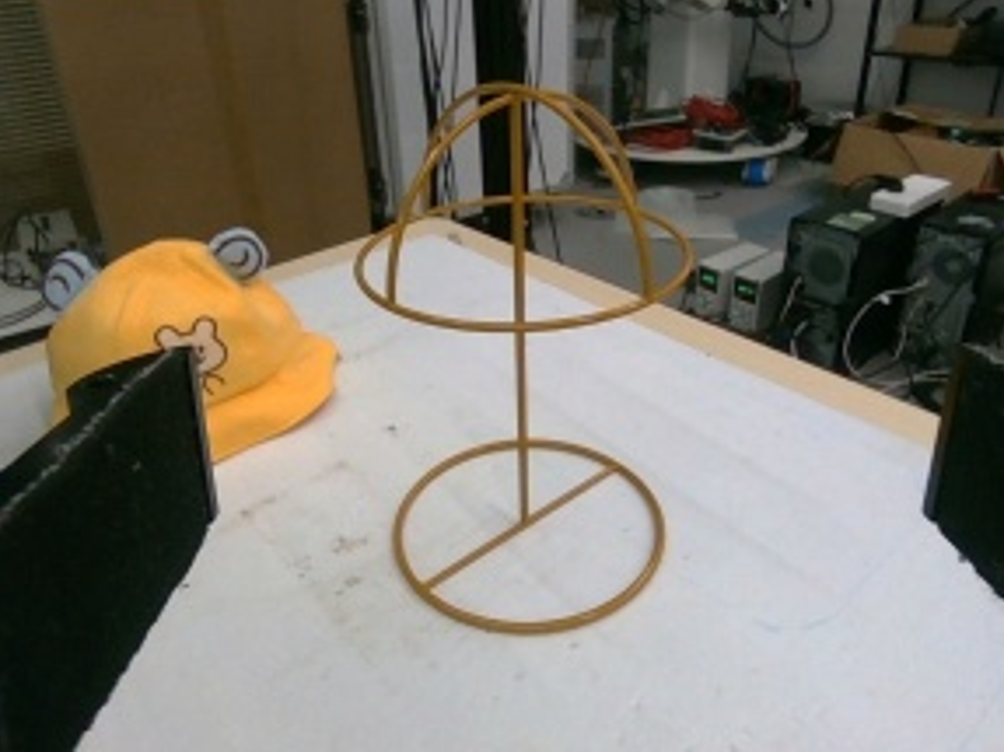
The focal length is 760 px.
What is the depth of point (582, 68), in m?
3.35
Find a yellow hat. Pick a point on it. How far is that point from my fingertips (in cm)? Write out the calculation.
Where the fingertips would meet: at (545, 375), depth ≈ 11.2 cm
Yellow hat: at (162, 302), depth ≈ 51.0 cm
Ahead = object depth − fingertip depth = 51.0 − 11.2 = 39.8 cm
Right of the fingertips ≈ -22.5 cm
Down from the fingertips ≈ -2.6 cm
Total distance = √(ahead² + right² + down²) = √(39.8² + (-22.5)² + (-2.6)²) = 45.8 cm
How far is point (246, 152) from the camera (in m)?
2.02
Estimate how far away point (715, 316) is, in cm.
195.6
